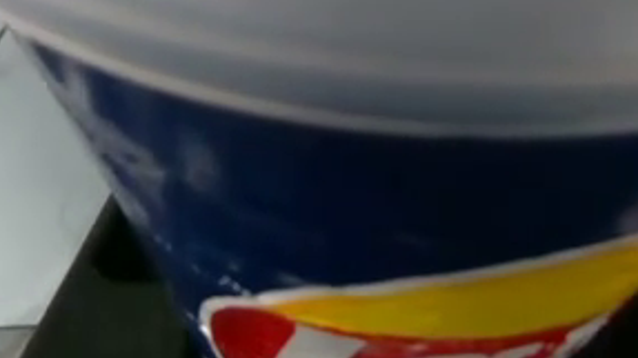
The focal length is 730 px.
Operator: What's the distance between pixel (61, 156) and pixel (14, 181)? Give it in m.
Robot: 0.09
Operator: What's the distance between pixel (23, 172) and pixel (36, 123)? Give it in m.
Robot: 0.09
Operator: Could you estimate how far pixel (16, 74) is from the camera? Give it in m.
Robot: 1.37
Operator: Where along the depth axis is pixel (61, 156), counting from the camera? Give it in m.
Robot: 1.30
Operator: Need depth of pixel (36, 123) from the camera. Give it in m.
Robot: 1.33
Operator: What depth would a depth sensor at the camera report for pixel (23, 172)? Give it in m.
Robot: 1.31
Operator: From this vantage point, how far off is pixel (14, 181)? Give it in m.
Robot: 1.30
